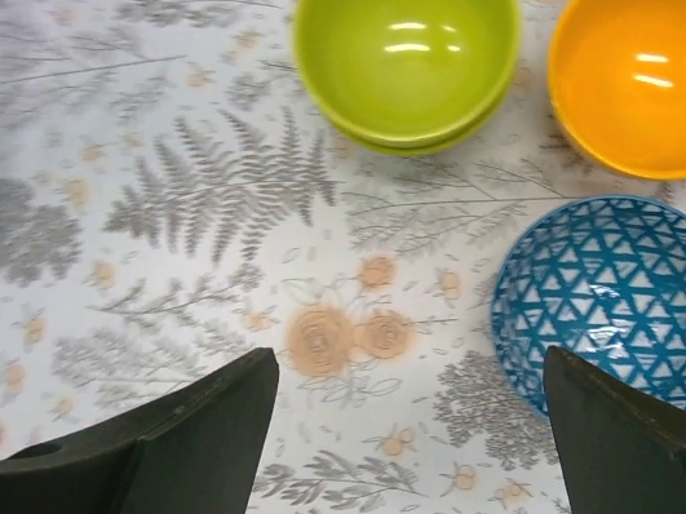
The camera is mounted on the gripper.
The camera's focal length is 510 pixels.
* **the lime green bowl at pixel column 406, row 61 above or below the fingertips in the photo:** Above.
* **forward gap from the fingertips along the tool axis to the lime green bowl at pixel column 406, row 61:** 7.8 inches.
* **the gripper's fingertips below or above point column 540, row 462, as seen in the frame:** Above.
